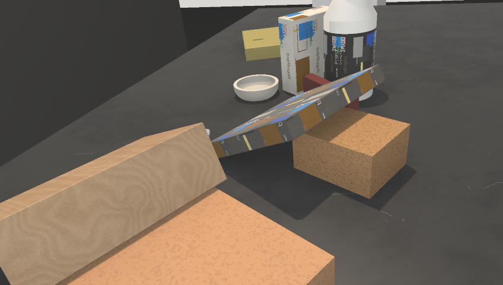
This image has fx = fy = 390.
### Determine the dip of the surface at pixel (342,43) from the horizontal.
90 deg

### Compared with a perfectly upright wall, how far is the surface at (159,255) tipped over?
90 deg

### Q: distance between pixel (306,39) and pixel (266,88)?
7.0 centimetres

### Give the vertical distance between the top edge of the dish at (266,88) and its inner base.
1.1 centimetres

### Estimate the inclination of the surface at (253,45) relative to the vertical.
88 deg

